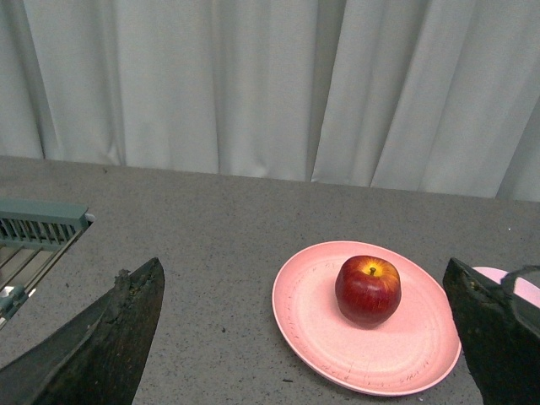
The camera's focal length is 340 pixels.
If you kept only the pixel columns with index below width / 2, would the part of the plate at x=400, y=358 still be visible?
no
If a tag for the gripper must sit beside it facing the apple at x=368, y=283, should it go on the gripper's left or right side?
right
